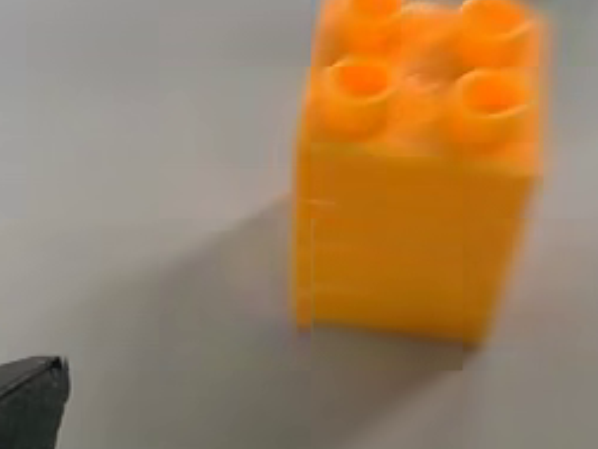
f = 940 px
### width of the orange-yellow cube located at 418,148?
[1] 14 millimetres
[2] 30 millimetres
[2] 30 millimetres

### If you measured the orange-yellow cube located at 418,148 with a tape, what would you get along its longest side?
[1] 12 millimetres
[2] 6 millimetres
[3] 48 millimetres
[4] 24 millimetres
[3] 48 millimetres

